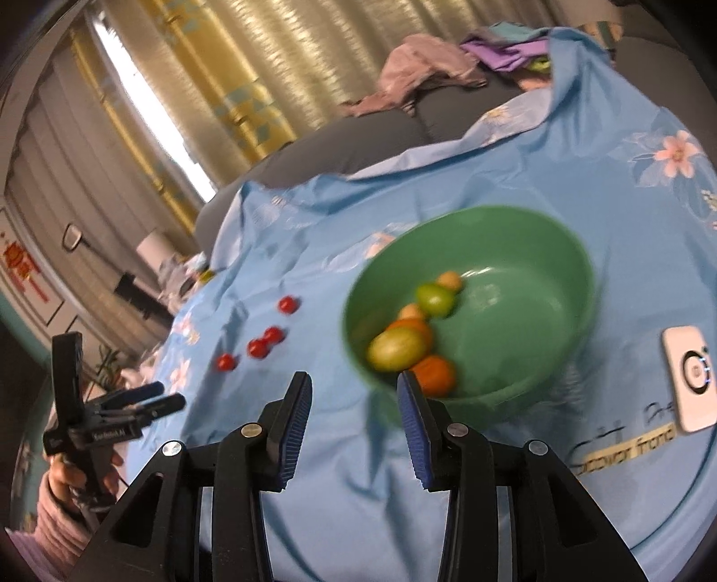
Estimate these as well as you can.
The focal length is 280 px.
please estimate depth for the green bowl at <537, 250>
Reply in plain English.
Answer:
The distance between the lens and the green bowl at <537, 250> is 210 millimetres.
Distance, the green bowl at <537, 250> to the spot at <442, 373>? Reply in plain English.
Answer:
The distance from the green bowl at <537, 250> to the spot at <442, 373> is 143 millimetres.
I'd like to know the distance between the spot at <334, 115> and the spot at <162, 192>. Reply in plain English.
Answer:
The segment joining the spot at <334, 115> and the spot at <162, 192> has a length of 893 millimetres.
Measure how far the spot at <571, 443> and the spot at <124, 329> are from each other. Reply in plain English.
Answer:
The 3D distance between the spot at <571, 443> and the spot at <124, 329> comes to 2622 millimetres.
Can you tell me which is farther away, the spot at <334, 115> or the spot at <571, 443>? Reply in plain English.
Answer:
Of the pair the spot at <334, 115> and the spot at <571, 443>, the one farther out is the spot at <334, 115>.
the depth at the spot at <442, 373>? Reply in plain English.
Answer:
The spot at <442, 373> sits 200 millimetres from the camera.
